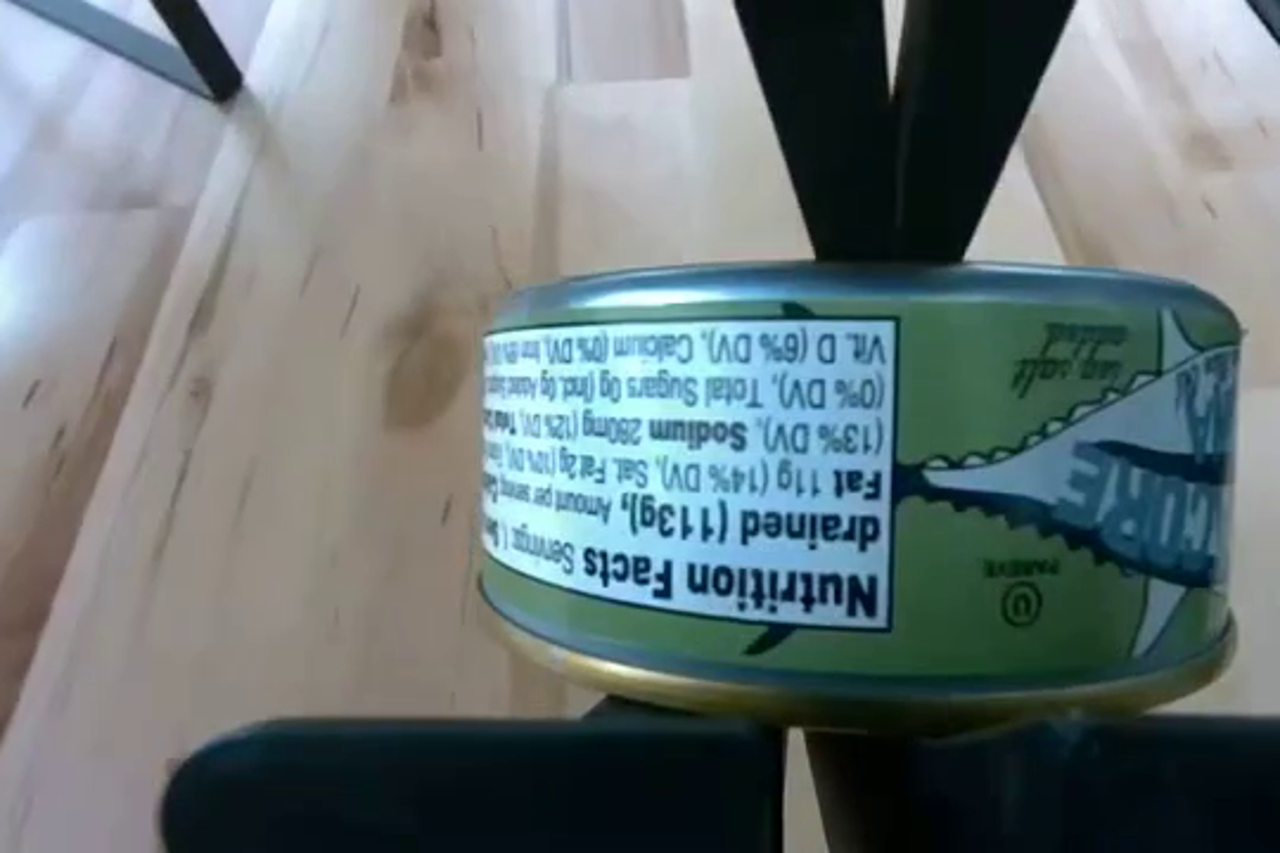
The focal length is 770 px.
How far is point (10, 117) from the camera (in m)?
0.22
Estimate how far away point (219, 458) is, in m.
0.16
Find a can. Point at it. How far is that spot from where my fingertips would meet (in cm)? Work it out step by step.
Where the fingertips would meet: pixel (797, 567), depth ≈ 11.0 cm
Can: pixel (854, 517), depth ≈ 5.5 cm
Ahead = object depth - fingertip depth = 5.5 - 11.0 = -5.5 cm
Right of the fingertips ≈ -0.1 cm
Down from the fingertips ≈ -1.3 cm
Total distance = √(ahead² + right² + down²) = √((-5.5)² + (-0.1)² + (-1.3)²) = 5.7 cm
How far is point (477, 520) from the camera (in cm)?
15.5
